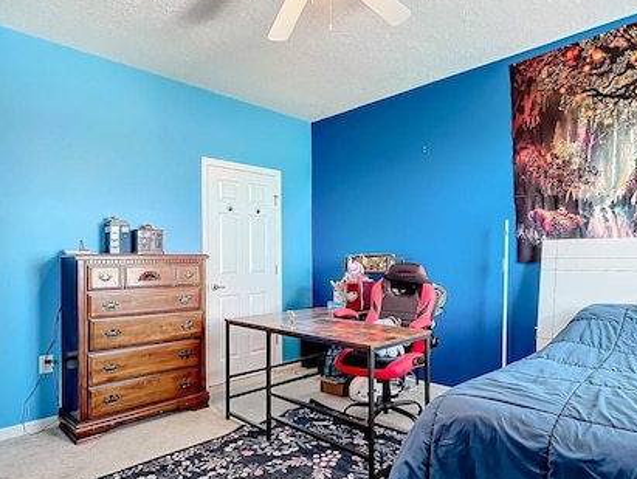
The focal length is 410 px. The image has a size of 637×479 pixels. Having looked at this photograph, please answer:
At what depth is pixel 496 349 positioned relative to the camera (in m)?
3.14

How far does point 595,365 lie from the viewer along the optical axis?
1.62 metres

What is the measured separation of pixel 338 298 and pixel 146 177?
2.01 meters

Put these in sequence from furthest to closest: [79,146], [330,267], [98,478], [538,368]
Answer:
1. [330,267]
2. [79,146]
3. [98,478]
4. [538,368]

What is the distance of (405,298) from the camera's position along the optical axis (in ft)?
10.3

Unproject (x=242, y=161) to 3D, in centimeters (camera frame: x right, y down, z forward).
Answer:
(-72, -75, 426)

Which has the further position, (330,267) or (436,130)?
(330,267)

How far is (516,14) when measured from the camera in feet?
8.60

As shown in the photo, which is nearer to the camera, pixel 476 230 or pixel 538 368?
pixel 538 368

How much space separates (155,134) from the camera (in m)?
3.71

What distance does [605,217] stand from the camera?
265 cm

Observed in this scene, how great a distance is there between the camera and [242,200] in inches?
167

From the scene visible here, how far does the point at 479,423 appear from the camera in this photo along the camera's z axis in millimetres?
1145

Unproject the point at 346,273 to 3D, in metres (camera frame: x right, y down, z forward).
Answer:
(0.30, 0.34, 4.04)

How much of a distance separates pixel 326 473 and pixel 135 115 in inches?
121

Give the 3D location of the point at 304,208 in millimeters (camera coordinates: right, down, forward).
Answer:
(-128, -339, 4797)

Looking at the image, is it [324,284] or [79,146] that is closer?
[79,146]

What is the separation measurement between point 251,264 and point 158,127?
1491 mm

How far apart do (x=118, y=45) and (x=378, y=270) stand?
9.08ft

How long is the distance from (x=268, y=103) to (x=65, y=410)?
3.13 meters

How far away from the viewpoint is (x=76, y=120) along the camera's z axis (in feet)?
10.9

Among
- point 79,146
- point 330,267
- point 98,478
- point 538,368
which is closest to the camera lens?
point 538,368

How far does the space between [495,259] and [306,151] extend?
2.54 m
